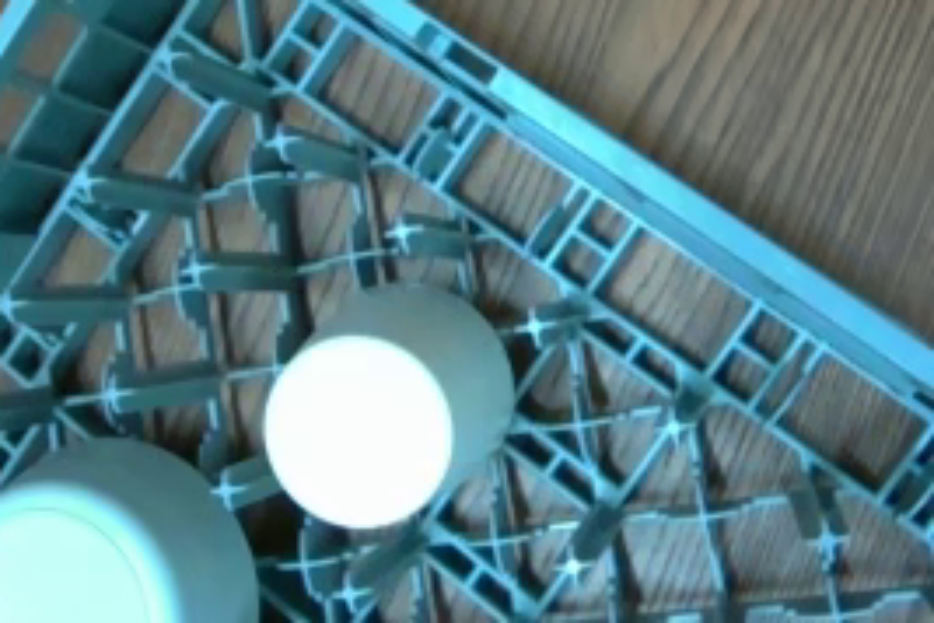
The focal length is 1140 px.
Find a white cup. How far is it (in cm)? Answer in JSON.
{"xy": [397, 390], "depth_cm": 33.1}
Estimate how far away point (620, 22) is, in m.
0.452
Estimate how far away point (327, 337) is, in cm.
33.9
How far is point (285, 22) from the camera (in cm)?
47.6
